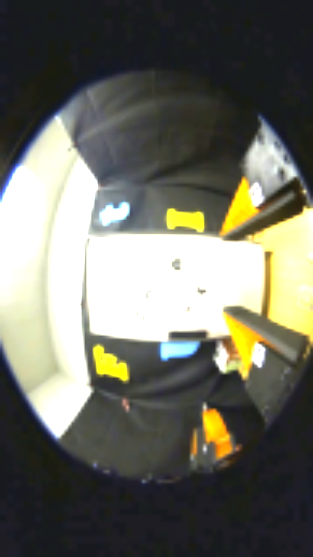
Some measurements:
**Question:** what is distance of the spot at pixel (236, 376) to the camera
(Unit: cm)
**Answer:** 68.3 centimeters

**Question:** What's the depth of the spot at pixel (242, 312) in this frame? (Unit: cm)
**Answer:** 12.2 centimeters

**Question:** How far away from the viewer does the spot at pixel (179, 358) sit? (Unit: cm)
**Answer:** 80.7 centimeters

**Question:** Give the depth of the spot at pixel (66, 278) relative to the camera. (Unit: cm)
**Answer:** 98.9 centimeters

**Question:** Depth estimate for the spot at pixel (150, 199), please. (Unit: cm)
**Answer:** 85.8 centimeters

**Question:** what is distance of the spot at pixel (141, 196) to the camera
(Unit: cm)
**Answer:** 85.7 centimeters

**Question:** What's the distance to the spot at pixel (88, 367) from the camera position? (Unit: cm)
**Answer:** 81.7 centimeters

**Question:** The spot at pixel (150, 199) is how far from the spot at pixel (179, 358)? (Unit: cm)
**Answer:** 110.6 centimeters

